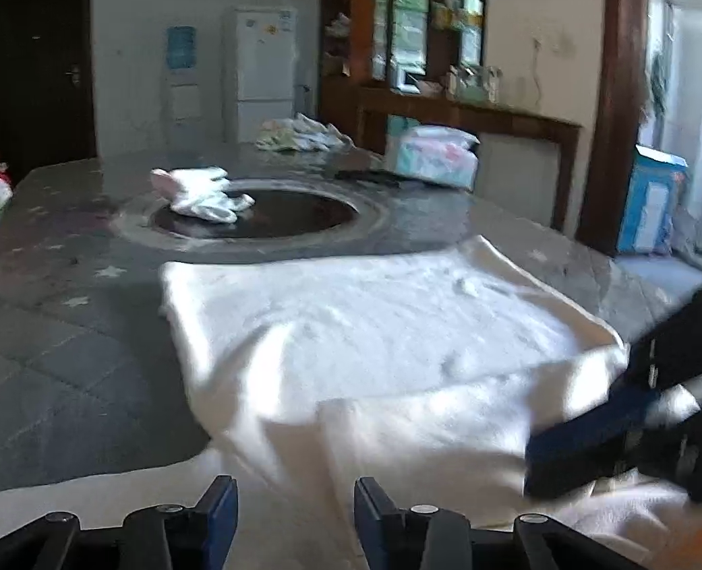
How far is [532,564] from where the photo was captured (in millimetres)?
71

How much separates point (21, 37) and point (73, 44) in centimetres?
50.0

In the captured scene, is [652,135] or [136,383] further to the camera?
[652,135]

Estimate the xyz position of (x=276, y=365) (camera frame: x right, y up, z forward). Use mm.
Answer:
(-39, -42, 258)

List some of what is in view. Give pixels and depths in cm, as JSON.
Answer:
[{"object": "cloth", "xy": [379, 325], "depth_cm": 31.3}, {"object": "grey starred table", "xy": [23, 337], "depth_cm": 28.1}, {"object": "dark round inset", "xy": [265, 217], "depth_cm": 55.2}]

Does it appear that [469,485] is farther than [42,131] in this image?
No

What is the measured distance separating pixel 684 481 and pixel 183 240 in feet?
1.457

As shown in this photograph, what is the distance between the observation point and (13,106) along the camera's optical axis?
3.468 meters

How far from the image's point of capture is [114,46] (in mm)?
3648

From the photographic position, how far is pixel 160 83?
12.877 feet

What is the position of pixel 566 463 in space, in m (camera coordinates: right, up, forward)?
(0.081, -0.062, 0.164)

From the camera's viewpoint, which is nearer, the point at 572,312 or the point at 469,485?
the point at 469,485

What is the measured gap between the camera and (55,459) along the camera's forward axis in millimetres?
185

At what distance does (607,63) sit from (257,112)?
9.361ft

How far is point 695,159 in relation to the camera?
10.526 ft

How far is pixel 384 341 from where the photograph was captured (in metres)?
0.296

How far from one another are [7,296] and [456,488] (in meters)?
0.365

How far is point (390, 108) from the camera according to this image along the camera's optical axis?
221.2cm
